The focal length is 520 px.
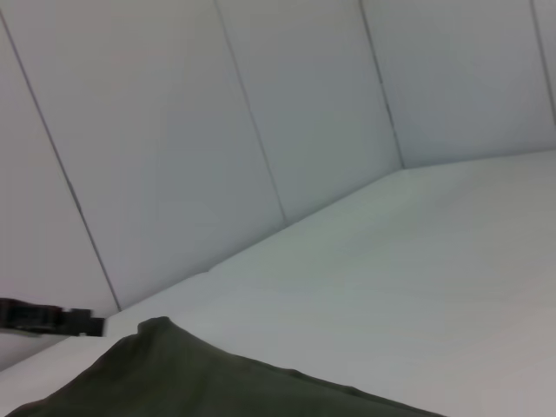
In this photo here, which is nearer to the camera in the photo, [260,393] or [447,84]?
[260,393]

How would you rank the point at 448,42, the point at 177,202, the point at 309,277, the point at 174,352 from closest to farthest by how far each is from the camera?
the point at 174,352
the point at 309,277
the point at 177,202
the point at 448,42

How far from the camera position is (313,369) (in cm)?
48.9

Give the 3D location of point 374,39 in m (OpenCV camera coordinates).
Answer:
(0.209, -0.391, 1.208)

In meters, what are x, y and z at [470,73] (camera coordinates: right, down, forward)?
(0.374, -0.274, 1.059)

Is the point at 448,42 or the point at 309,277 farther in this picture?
the point at 448,42

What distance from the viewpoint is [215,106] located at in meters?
0.99

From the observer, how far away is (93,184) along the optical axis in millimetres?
854

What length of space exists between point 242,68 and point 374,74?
1.193 feet

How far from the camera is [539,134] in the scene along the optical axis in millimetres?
1002

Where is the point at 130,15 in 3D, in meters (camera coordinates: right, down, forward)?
(-0.255, -0.328, 0.890)

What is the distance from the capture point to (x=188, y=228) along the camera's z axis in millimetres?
962

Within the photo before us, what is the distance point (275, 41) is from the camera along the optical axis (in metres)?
1.07

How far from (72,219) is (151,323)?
0.27m

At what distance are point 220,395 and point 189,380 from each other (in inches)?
2.32

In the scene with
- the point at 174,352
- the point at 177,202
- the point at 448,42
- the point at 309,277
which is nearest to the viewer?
the point at 174,352

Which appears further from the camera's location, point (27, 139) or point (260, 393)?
point (27, 139)

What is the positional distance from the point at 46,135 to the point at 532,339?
71.1 centimetres

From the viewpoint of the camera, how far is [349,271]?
0.72 m

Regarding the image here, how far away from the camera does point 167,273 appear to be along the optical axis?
3.076ft

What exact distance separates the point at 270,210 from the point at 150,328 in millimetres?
464

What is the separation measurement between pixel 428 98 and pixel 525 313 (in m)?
0.77

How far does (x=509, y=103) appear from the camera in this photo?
1.02 metres
